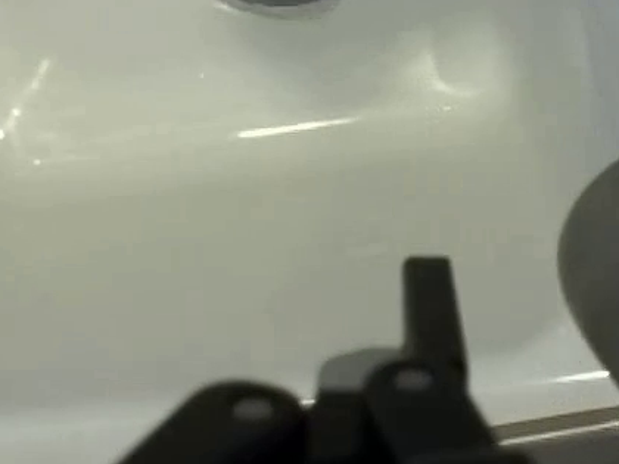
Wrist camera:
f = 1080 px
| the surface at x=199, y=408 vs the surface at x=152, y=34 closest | The surface at x=199, y=408 |
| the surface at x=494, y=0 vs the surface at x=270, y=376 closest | The surface at x=270, y=376 |
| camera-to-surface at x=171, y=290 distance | 53.8 centimeters |
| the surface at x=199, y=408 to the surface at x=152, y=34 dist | 49.5 centimeters |
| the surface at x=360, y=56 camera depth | 58.7 centimeters |
